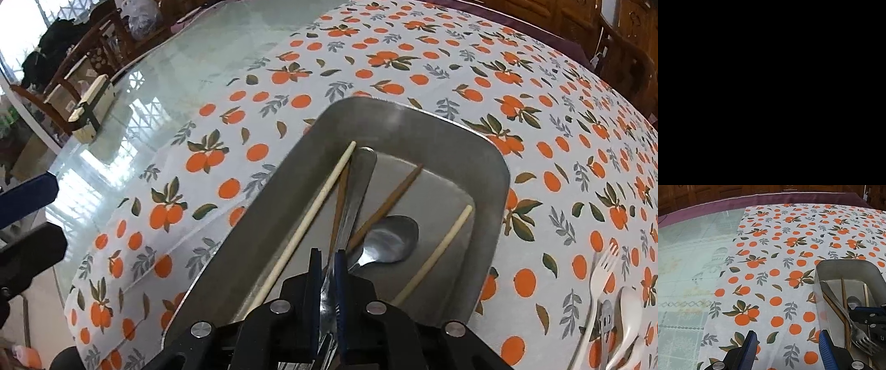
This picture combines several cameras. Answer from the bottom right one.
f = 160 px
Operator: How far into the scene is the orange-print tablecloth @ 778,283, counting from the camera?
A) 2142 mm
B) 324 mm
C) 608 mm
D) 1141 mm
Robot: B
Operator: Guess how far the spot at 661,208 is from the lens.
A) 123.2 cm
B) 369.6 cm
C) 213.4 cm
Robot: A
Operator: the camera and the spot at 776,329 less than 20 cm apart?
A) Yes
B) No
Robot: B
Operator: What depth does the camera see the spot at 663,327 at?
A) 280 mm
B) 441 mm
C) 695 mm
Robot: A
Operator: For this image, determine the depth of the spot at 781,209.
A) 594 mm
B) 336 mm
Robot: A
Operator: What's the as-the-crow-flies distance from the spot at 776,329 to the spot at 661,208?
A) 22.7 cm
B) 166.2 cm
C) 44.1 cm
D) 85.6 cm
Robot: B
